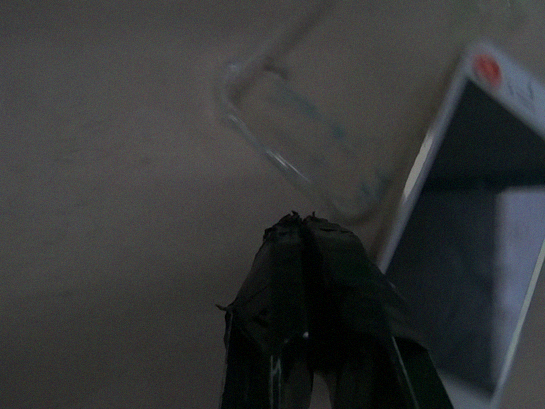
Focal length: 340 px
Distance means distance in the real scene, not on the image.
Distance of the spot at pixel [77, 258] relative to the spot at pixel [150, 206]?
1.0 in
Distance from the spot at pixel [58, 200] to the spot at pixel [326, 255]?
3.1 in
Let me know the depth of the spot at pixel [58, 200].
3.8 in
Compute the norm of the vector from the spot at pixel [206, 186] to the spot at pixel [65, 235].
1.7 in
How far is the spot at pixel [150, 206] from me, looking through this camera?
4.0 in
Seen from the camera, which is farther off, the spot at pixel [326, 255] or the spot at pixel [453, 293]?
The spot at pixel [453, 293]
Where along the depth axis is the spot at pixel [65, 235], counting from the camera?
3.7 in
